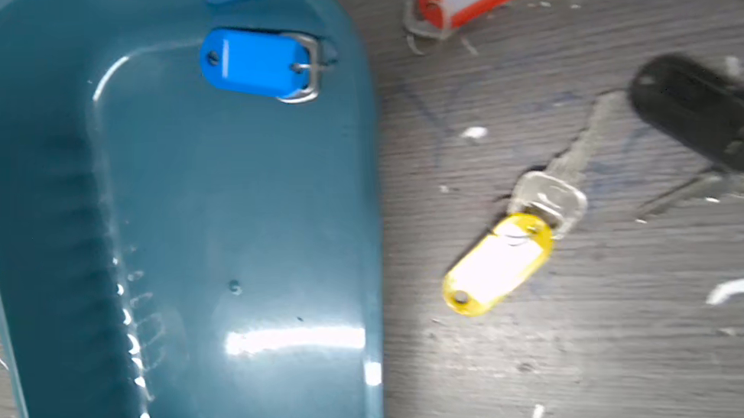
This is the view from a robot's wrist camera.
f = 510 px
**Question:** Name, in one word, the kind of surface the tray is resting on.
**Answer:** Table

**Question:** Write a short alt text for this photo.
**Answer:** Keys with colourful plastic tags lie in and around a plastic tray.

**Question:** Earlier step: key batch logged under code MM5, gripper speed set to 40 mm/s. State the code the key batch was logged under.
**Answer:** Code MM5

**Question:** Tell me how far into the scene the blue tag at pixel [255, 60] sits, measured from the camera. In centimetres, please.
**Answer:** 20.4 centimetres

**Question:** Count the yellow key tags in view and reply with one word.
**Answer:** One

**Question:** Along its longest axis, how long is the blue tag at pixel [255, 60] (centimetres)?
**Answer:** 5.1 centimetres

